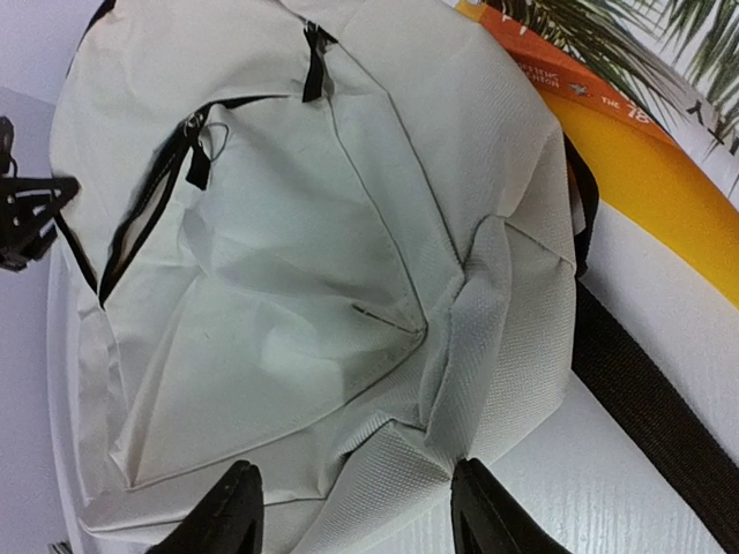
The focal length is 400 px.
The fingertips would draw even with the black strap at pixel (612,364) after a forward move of 41 mm.
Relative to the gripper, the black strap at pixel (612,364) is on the right.
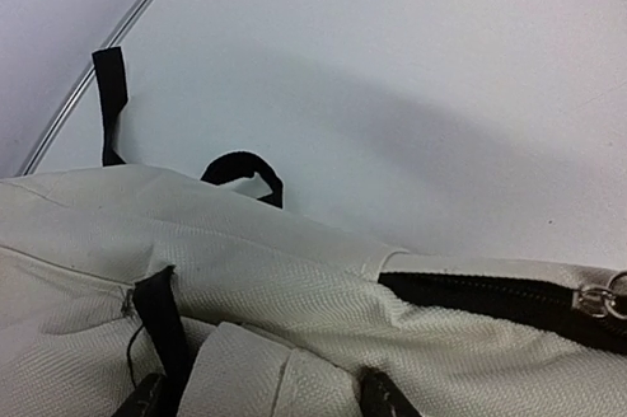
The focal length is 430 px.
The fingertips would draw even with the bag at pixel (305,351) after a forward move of 10 mm.
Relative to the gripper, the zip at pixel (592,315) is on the right.
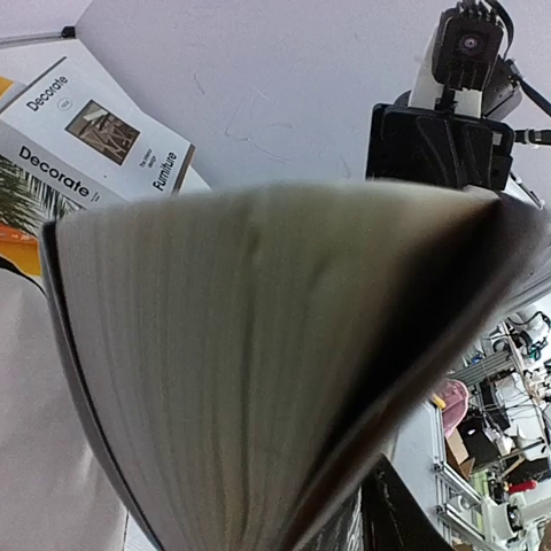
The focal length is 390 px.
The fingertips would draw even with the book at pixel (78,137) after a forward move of 304 mm.
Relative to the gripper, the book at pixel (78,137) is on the left.
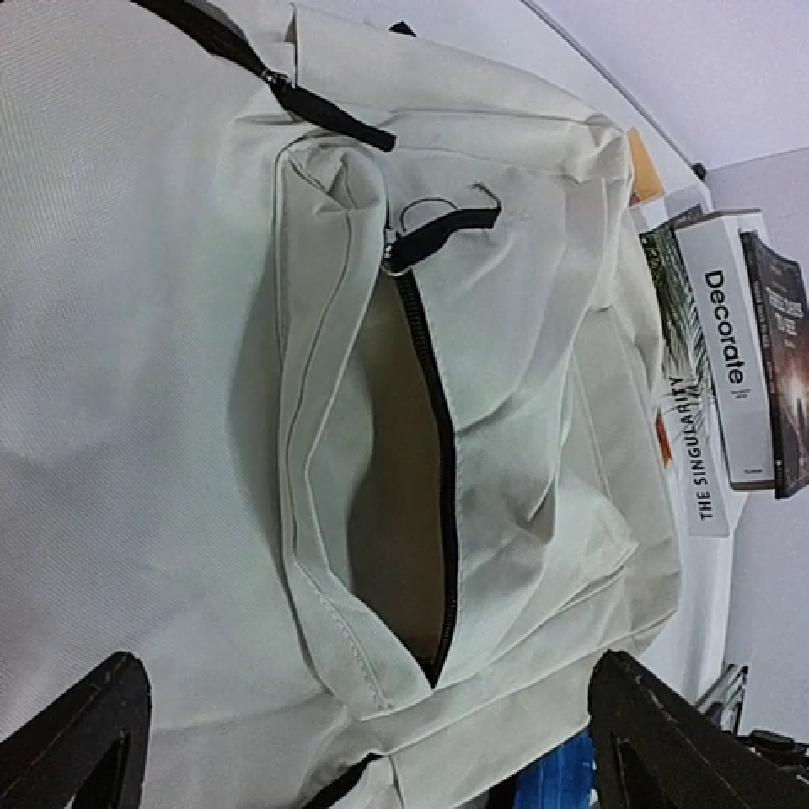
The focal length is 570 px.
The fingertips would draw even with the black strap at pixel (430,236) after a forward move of 140 mm.
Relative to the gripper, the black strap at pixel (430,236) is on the right.
